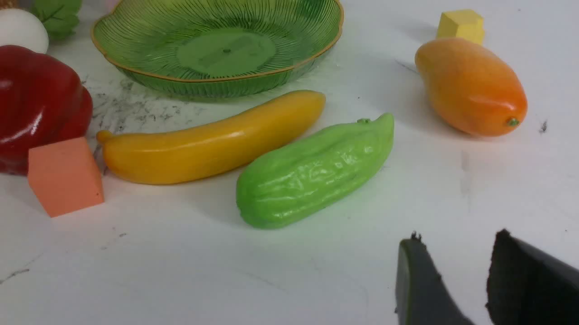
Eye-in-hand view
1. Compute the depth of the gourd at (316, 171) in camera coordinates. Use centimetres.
Roughly 25.0 centimetres
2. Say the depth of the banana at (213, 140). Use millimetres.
Roughly 286 millimetres
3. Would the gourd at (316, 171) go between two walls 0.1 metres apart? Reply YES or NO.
YES
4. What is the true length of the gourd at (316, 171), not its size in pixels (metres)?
Roughly 0.117 metres
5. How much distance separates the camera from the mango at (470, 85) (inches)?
Roughly 12.0 inches
